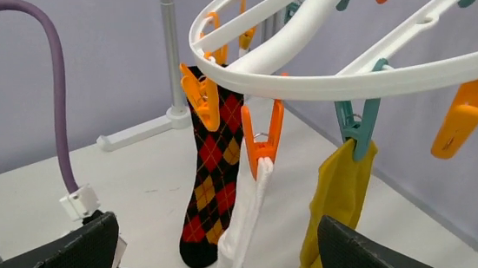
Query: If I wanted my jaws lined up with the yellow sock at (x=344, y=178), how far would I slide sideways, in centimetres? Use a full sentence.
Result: The left/right gap between the gripper fingers and the yellow sock at (x=344, y=178) measures 9.7 cm to the right.
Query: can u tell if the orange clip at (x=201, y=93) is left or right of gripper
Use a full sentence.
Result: Compared with the jaws, the orange clip at (x=201, y=93) is off to the left.
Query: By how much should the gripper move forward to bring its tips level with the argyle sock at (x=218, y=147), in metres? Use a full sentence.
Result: In the pointing direction, the distance still to close between the jaws and the argyle sock at (x=218, y=147) is 0.251 m.
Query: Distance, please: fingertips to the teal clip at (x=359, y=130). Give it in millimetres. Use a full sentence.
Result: The teal clip at (x=359, y=130) is located 139 mm from the end effector's fingertips.
